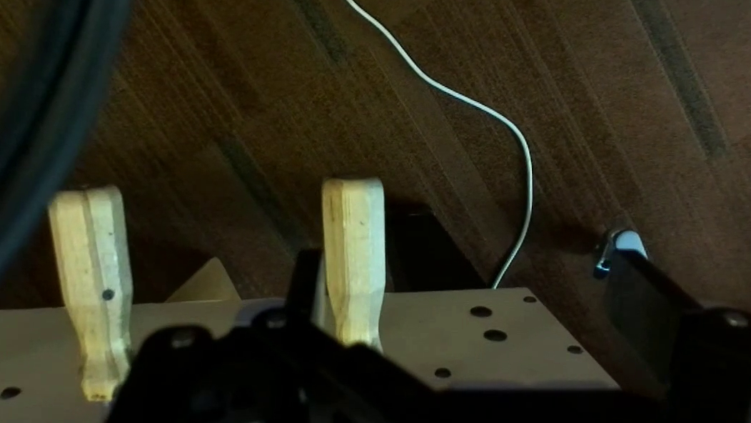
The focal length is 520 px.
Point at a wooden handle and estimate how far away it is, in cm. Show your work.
Position in the image: (86, 212)
Edges: (83, 190), (108, 400)
Apparent size = √((108 - 83)² + (400 - 190)²) = 211 px
Real size ≈ 12.5 cm
Depth = focal length · real size / apparent size = 520 · 12.5 / 211 = 30.8 cm
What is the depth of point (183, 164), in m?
1.136
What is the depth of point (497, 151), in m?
1.175
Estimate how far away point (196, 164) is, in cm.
113.8
